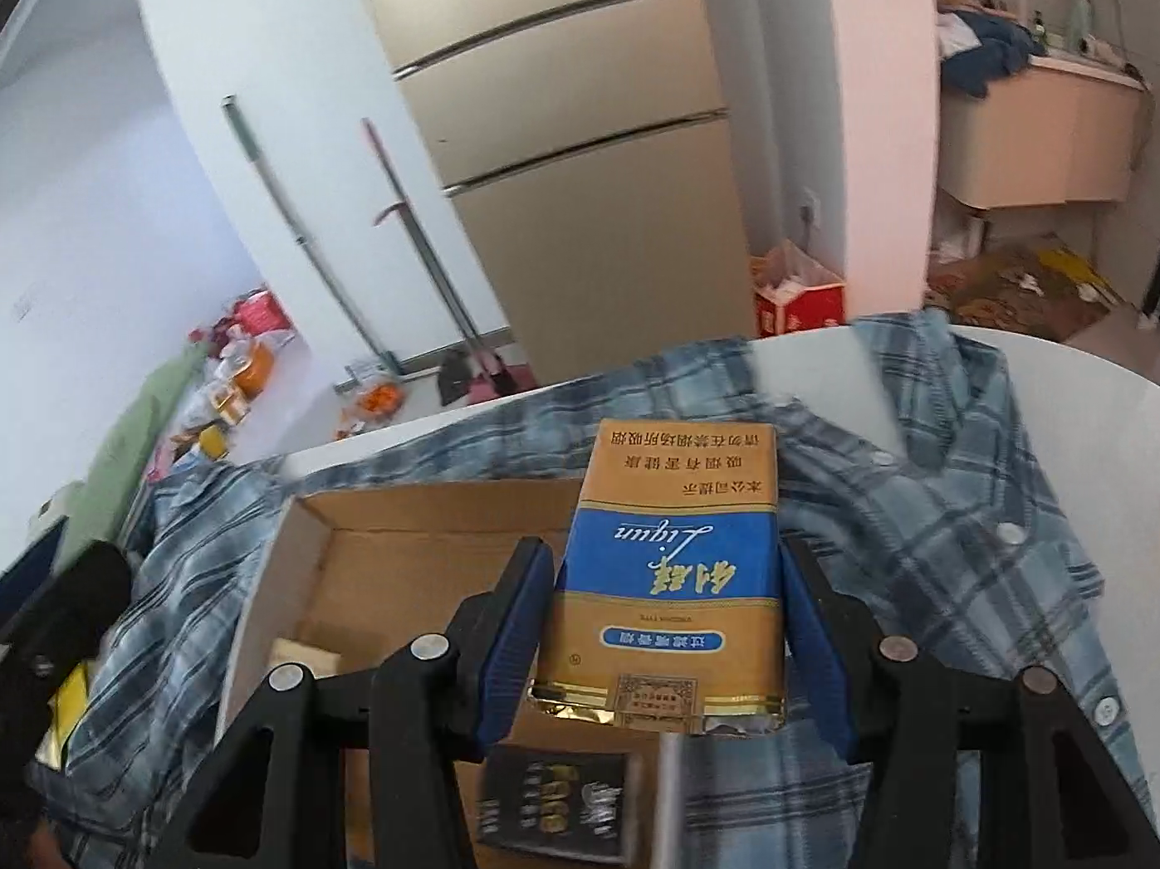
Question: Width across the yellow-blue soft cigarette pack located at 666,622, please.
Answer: 5.1cm or so.

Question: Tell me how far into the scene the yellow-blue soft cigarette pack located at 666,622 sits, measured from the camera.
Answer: Around 10.6cm.

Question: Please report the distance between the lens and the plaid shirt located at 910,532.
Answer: It's about 17.3cm away.

